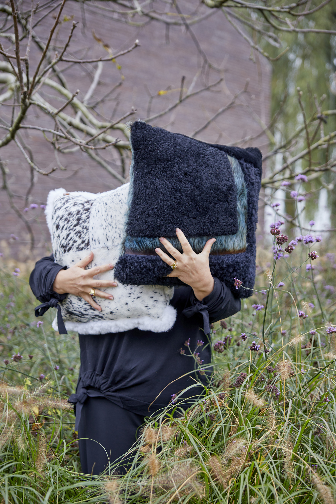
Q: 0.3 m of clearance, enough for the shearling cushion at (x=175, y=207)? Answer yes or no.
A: no
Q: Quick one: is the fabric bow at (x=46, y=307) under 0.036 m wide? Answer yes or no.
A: no
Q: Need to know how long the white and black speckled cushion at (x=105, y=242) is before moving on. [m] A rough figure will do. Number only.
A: 0.5
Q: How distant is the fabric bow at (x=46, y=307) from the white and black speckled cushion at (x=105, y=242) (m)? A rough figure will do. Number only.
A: 0.3
